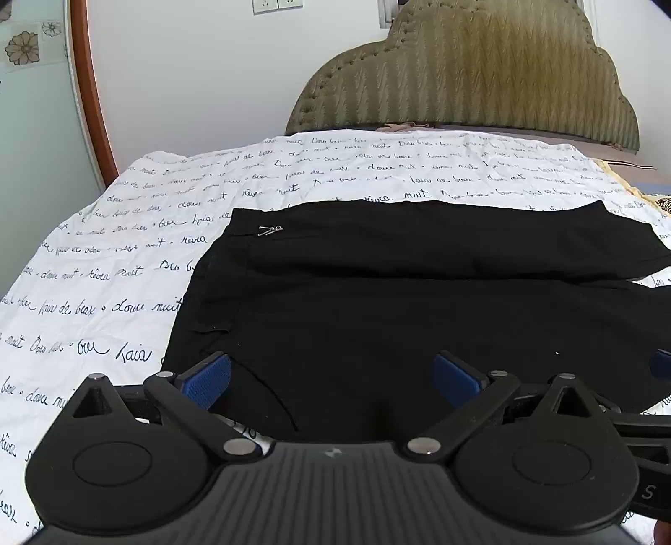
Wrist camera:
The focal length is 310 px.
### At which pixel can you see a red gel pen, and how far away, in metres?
This photo doesn't show any red gel pen.

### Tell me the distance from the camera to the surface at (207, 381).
Depth: 0.113 metres.

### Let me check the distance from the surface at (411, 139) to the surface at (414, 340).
About 0.590 metres.

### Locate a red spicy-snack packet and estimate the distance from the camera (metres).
I can't tell, because I don't see any red spicy-snack packet.

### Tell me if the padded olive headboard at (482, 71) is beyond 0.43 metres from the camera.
yep

